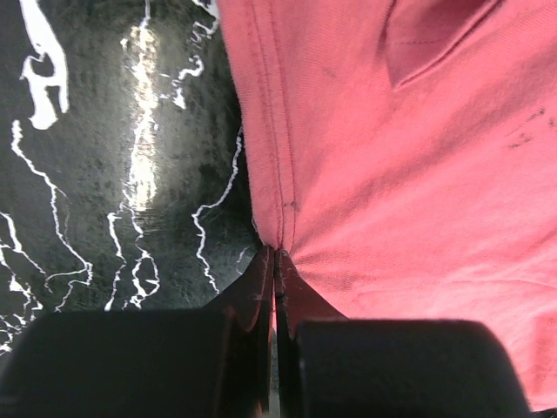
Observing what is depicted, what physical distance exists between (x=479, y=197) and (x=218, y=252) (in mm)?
117

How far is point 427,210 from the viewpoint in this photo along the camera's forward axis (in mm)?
148

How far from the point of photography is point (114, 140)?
121 millimetres

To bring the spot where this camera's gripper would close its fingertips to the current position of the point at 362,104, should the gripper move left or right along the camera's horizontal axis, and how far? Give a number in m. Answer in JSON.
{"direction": "right", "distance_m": 0.032}

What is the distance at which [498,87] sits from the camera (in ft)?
0.41

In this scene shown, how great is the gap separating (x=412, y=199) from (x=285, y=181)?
5.6cm

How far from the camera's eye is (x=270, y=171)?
0.427 ft

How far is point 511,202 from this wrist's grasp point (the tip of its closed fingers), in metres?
0.11

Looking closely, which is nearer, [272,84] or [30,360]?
[30,360]

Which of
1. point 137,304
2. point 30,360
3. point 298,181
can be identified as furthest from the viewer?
point 137,304

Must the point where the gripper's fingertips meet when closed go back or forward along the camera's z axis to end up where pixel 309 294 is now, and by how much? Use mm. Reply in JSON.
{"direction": "back", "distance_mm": 56}

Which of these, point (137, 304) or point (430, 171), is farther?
point (137, 304)

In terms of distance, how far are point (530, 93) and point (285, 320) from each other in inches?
4.90

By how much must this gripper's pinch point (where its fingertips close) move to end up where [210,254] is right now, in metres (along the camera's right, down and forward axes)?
(-0.029, 0.000, 0.001)

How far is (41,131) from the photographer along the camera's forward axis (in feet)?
0.38

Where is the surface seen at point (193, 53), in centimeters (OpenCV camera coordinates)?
(-2.8, -5.1, 10.9)

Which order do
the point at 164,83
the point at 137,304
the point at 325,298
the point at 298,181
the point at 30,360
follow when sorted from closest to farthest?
the point at 30,360
the point at 325,298
the point at 164,83
the point at 298,181
the point at 137,304

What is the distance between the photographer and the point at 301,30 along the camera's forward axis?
0.11 metres

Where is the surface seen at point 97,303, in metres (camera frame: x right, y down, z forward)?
(-0.085, 0.043, 0.158)

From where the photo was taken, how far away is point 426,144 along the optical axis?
13.3 cm

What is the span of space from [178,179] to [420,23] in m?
0.10

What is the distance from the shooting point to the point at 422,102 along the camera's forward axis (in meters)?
0.12

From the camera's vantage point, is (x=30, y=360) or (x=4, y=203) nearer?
(x=30, y=360)

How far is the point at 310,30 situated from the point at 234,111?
0.119ft

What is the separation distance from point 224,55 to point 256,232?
7.1 cm

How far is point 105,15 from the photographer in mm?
101

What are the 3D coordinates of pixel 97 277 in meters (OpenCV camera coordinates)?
(-0.082, 0.029, 0.150)
